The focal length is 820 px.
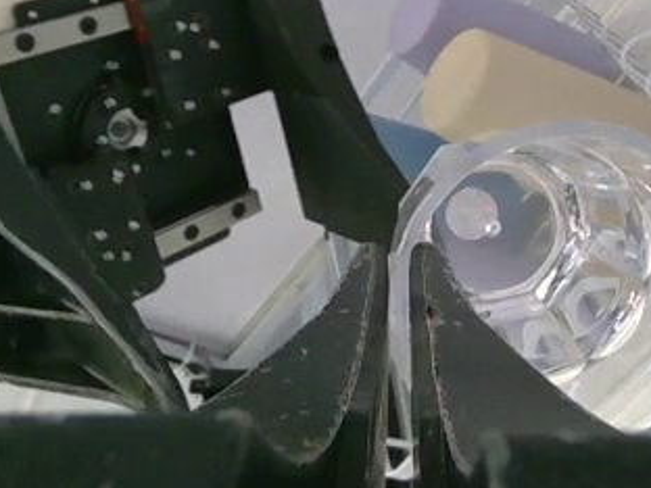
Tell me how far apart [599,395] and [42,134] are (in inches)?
7.38

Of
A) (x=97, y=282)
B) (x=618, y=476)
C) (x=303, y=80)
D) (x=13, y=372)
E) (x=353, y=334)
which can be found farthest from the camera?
(x=303, y=80)

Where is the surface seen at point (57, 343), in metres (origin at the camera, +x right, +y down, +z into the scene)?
(-0.075, 0.027, 0.246)

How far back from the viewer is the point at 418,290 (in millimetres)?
119

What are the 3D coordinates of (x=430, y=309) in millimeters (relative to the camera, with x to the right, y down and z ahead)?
(14, 9, 110)

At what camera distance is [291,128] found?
29.1 centimetres

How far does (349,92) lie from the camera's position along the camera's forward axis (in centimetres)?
27.5

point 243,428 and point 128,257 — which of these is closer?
point 243,428

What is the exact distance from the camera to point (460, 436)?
0.069 meters

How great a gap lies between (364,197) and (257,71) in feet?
0.200

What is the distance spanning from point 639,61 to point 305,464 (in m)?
0.547

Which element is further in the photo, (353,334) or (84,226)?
(84,226)

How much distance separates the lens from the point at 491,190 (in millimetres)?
155

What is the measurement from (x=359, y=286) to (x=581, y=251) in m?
0.061

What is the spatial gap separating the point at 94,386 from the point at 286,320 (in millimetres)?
649

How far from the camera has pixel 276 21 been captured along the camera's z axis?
0.273 metres

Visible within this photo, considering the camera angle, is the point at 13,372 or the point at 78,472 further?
the point at 13,372

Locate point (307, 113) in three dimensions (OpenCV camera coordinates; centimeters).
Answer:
(-0.6, -4.5, 27.9)

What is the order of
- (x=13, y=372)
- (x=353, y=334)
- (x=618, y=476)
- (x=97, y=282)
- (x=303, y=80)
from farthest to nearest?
(x=303, y=80), (x=13, y=372), (x=97, y=282), (x=353, y=334), (x=618, y=476)

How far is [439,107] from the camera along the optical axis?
0.428m

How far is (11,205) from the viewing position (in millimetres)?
221

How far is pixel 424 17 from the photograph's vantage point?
0.479 meters
